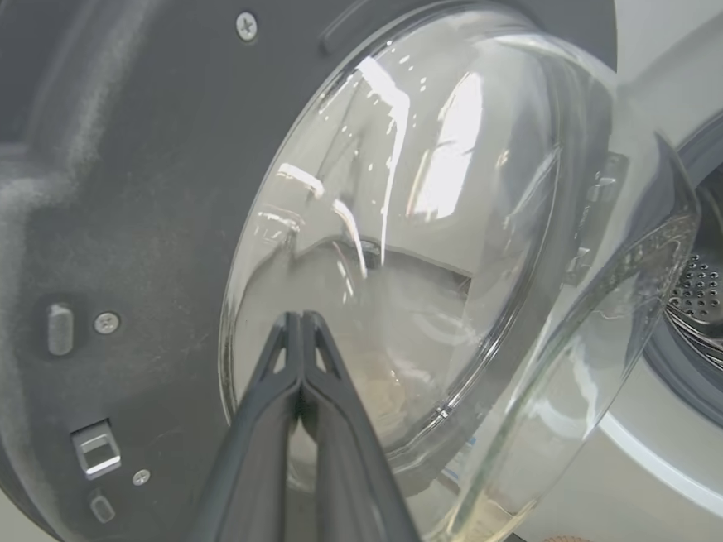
Input: What is the true 3D distance from the spot at pixel 718,94 to the spot at pixel 718,64? Answer in metres.
Output: 0.023 meters.
Input: Compared with the spot at pixel 647,438, is the spot at pixel 647,12 closer to the camera? Yes or no?
Output: Yes.
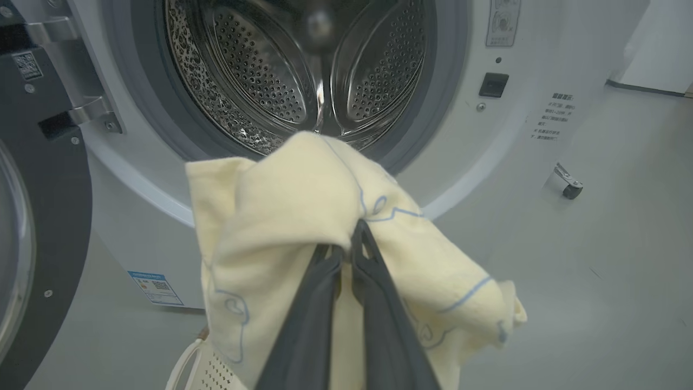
Input: What is the true 3D distance from the spot at pixel 434,93 to the spot at pixel 511,24? Answer in metres.
Output: 0.079 meters.
Input: Compared with the spot at pixel 434,93, is the spot at pixel 613,255 closer to the camera? Yes or no?
Output: No.
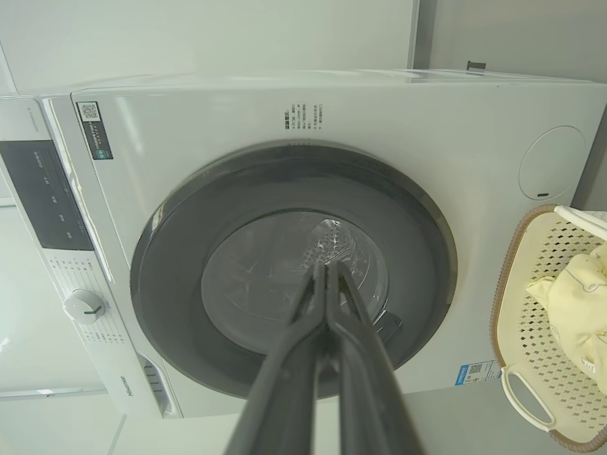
Input: What is the true 3D distance from the spot at pixel 572,38 to the spot at pixel 28,53? Answer in metres.
Output: 1.181 meters.
Input: Compared with the spot at pixel 28,53, is the spot at pixel 254,167 closer to the camera? Yes or no?
Output: Yes.
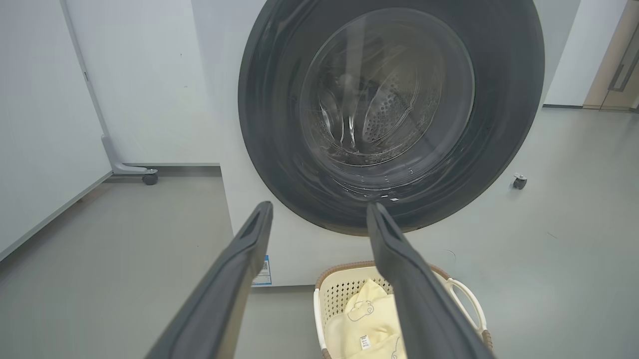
Input: What is the true 3D distance from the spot at pixel 330,196 to the spot at pixel 479,278? Answer in metres.
Output: 0.534 meters.
Input: Compared with the spot at pixel 330,196, is the spot at pixel 512,308 closer to the camera? Yes or no?
Output: No.
